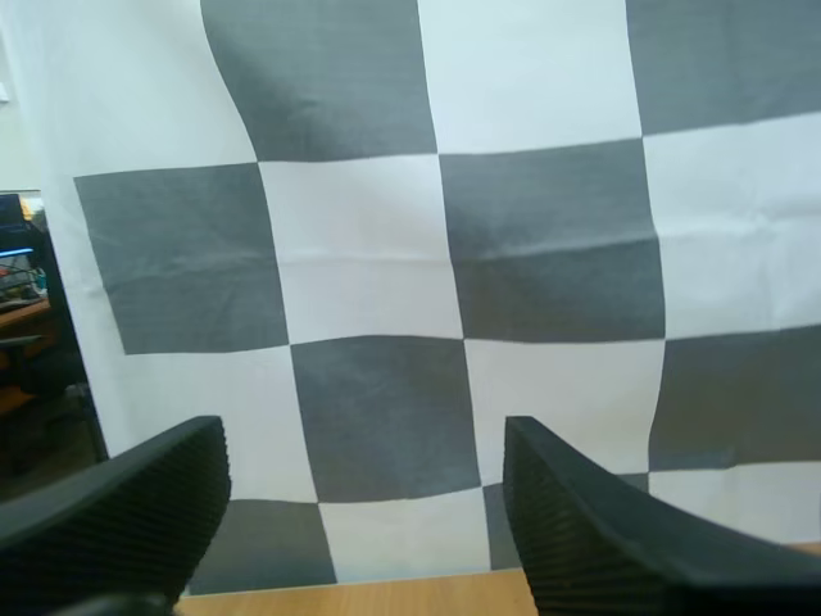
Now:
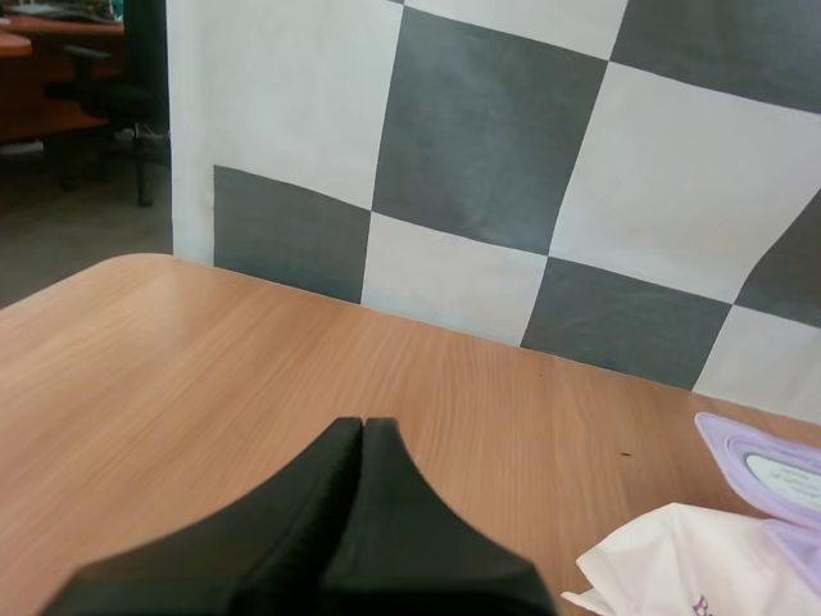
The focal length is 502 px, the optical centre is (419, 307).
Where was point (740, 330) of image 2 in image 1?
[665, 488]
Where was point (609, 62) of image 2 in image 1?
[464, 339]
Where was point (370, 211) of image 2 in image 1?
[317, 503]
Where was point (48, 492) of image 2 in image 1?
out of view
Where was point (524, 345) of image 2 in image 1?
[494, 568]
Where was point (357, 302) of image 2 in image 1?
[333, 582]
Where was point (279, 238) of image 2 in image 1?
[243, 548]
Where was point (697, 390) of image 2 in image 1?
hidden
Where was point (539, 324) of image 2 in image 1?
[498, 544]
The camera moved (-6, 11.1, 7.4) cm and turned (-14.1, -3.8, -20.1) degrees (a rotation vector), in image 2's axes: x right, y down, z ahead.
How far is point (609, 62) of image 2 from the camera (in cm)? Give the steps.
Same point in image 1: (464, 339)
Lens distortion: small
Corrected for the turn = (464, 339) rotated by (14.1, 3.8, 20.1) degrees = (506, 237)
Disparity in y = 237 - 62 = 175 px
Pixels from centre = 237 - 307 = -70 px
Depth = (focal length × move down - pixels from centre × move ahead) / disparity = (502 × 11.1 - (-70) × 7.4) / 175 = (5572.2 - (-518)) / 175 = 6090.2 / 175 = 34.8 cm
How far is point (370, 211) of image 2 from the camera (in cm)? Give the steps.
Same point in image 1: (317, 503)
Lens distortion: small
Corrected for the turn = (317, 503) rotated by (14.1, 3.8, 20.1) degrees = (319, 334)
Disparity in y = 334 - 211 = 123 px
Pixels from centre = 334 - 307 = 27 px
Depth = (focal length × move down - pixels from centre × move ahead) / disparity = (502 × 11.1 - 27 × 7.4) / 123 = (5572.2 - 199.8) / 123 = 5372.4 / 123 = 43.7 cm
